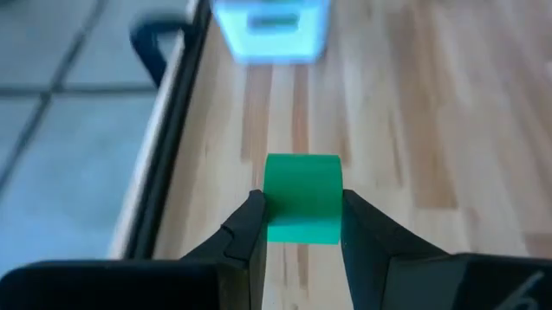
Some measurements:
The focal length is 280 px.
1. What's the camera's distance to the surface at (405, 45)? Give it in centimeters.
Approximately 35.1 centimeters.
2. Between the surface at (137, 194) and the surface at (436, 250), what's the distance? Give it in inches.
Approximately 10.7 inches.
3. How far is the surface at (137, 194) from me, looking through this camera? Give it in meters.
Approximately 0.273 meters.
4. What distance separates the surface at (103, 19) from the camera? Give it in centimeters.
Approximately 204.8 centimeters.
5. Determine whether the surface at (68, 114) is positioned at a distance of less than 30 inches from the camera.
Nope.
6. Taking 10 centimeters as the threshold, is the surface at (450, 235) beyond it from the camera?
Yep.
